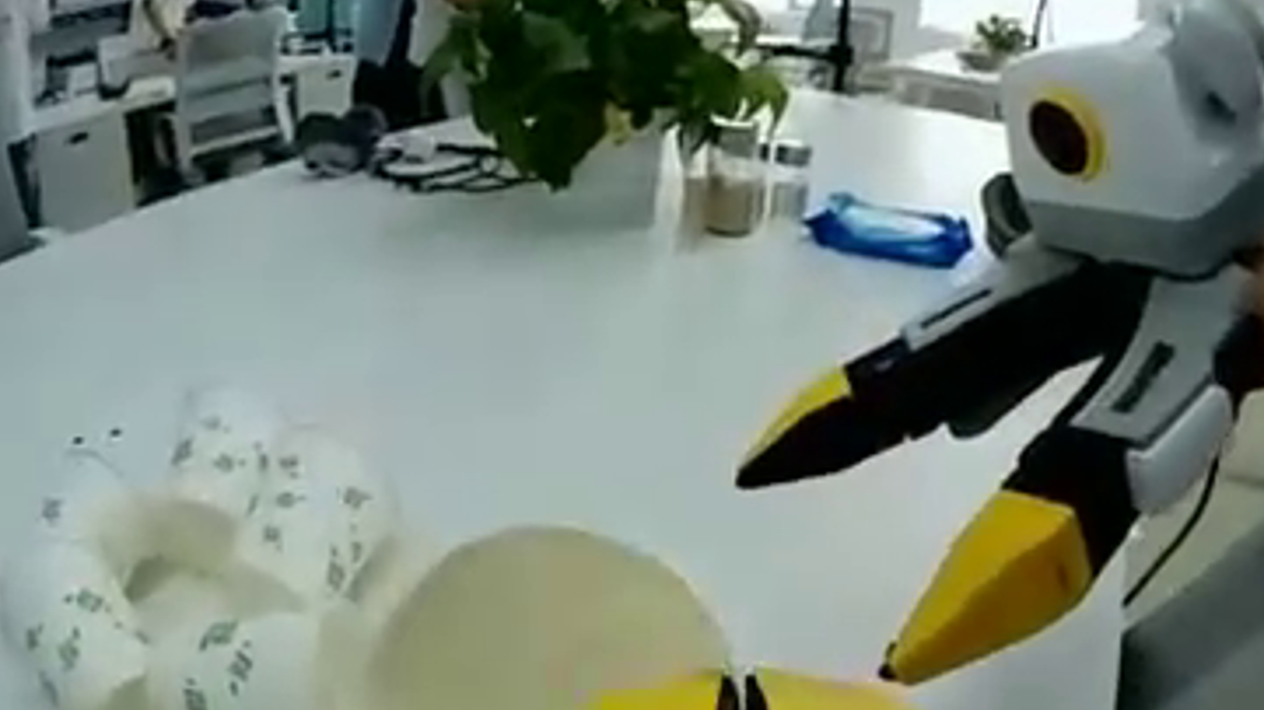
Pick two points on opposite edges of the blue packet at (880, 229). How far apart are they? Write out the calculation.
True size ≈ 18.3 cm
Endpoints: (806, 215), (971, 247)
Size in the image = √((971 - 806)² + (247 - 215)²) = 168 px
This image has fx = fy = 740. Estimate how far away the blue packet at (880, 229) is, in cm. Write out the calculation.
Depth = focal length × true size / size in the image = 740 × 18.3 / 168 = 80.6 cm
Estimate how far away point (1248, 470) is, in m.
1.83
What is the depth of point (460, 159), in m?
1.03
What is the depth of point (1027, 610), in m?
0.14
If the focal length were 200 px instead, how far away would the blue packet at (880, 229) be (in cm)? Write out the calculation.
Depth = focal length × true size / size in the image = 200 × 18.3 / 168 = 21.8 cm
